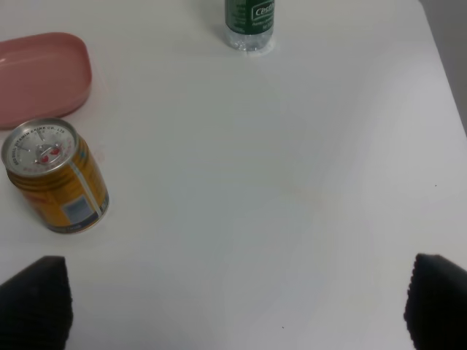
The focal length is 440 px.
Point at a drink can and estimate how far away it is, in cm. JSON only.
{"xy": [54, 179], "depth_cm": 33.6}
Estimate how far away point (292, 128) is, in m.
0.472
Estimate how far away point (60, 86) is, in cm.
51.1
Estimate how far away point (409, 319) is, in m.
0.121
